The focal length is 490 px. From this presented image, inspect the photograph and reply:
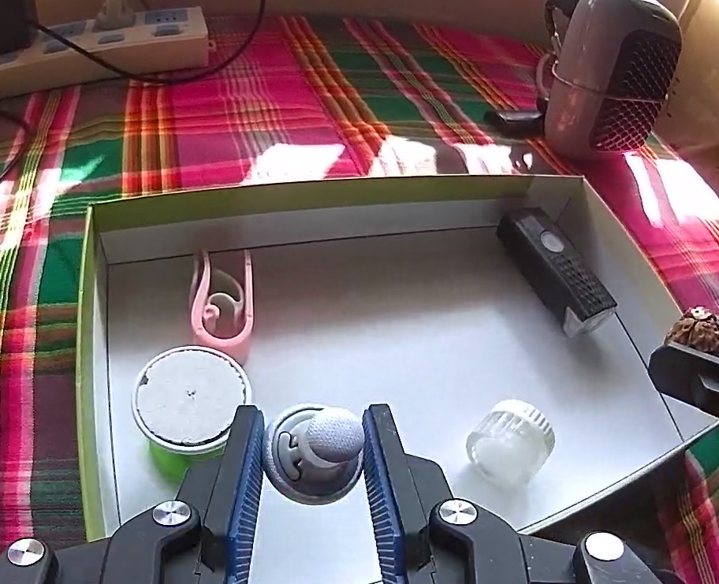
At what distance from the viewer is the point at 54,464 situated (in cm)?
13.3

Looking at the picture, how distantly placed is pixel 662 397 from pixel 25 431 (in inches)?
10.79

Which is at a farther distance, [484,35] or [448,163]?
[484,35]

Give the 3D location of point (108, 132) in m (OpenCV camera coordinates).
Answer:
(-0.144, -0.095, 0.245)

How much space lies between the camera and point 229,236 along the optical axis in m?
0.195

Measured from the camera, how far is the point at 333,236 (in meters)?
0.216

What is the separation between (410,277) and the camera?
215 mm

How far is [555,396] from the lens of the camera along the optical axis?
191 millimetres

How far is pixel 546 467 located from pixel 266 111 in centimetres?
24.8

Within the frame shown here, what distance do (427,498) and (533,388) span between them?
12.3cm

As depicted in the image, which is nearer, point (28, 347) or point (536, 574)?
point (536, 574)

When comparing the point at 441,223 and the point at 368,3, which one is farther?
the point at 368,3

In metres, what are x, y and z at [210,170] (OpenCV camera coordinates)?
(-0.076, -0.063, 0.236)

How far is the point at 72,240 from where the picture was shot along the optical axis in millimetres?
191

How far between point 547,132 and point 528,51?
23.2 cm

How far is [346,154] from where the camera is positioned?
269 millimetres

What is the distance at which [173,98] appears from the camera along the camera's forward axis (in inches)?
11.03

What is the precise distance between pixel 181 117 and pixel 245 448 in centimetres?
23.5

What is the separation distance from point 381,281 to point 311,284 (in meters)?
0.031

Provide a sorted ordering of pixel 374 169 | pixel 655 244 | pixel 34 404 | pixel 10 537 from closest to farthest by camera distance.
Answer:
pixel 10 537, pixel 34 404, pixel 374 169, pixel 655 244

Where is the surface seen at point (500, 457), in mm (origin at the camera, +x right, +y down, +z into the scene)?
(47, 54, 150)

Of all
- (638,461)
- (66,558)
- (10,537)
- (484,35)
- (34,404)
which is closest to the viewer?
(66,558)

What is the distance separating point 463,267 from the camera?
226mm
